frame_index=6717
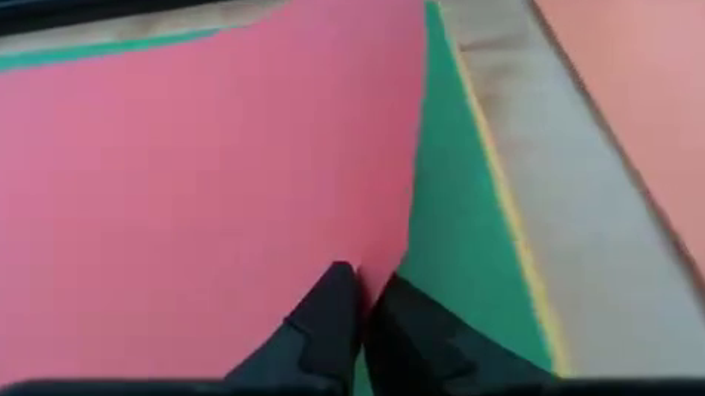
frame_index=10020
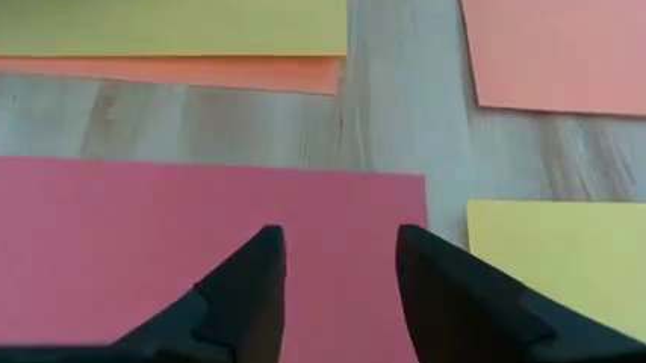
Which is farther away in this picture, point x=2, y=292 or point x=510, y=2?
point x=510, y=2
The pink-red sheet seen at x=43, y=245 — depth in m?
0.190
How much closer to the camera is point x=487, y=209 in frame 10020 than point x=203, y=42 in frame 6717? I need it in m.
0.081
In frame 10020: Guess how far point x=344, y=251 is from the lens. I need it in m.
0.191
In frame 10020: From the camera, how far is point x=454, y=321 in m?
0.077
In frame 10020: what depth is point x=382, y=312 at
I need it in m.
0.180
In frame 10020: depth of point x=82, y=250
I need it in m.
0.189
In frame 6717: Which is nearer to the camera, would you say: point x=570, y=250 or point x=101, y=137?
point x=570, y=250
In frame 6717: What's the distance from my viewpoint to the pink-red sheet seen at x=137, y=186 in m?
0.211
